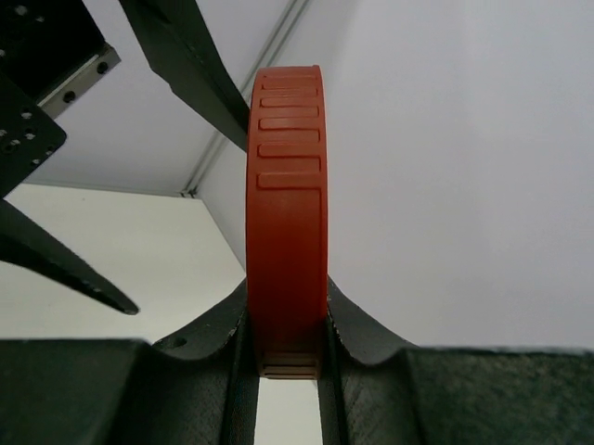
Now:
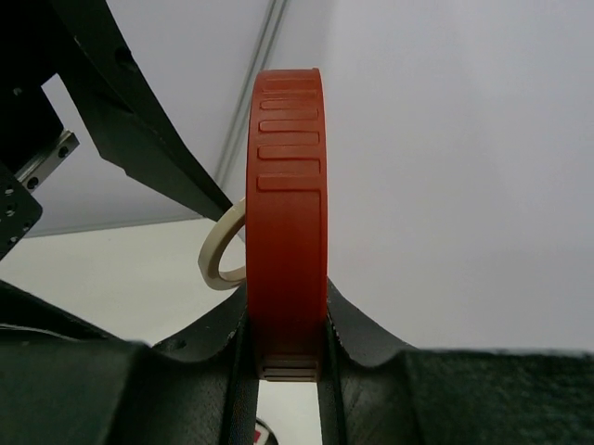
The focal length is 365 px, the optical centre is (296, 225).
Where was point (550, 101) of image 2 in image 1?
[539, 144]
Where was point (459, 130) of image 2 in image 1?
[453, 155]
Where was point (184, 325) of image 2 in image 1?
[150, 300]
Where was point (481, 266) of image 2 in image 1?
[451, 286]
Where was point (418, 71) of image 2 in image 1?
[423, 94]
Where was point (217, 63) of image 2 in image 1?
[228, 46]
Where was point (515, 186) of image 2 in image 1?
[495, 216]
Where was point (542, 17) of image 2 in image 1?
[544, 66]
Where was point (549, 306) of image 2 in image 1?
[508, 332]
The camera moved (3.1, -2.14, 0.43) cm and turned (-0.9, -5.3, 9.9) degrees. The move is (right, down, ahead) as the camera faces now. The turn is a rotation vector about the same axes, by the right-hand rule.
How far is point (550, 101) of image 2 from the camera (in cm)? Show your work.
In image 1: (539, 144)
Lens distortion: small
With the camera's turn undone = (539, 144) rotated by (0.9, 5.3, -9.9) degrees = (572, 86)
Disparity in x = 572 - 550 = 22 px
Pixels from centre = 572 - 296 = 276 px
Depth = (focal length * move right - pixels from centre * move ahead) / disparity = (365 * 3.1 - 276 * 0.43) / 22 = (1131.5 - 118.68) / 22 = 1012.82 / 22 = 46.0 cm
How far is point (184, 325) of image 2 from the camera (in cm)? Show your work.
In image 1: (150, 300)
Lens distortion: small
With the camera's turn undone = (150, 300) rotated by (0.9, 5.3, -9.9) degrees = (202, 312)
Disparity in x = 202 - 184 = 18 px
Pixels from centre = 202 - 296 = -94 px
Depth = (focal length * move right - pixels from centre * move ahead) / disparity = (365 * 3.1 - (-94) * 0.43) / 18 = (1131.5 - (-40.42)) / 18 = 1171.92 / 18 = 65.1 cm
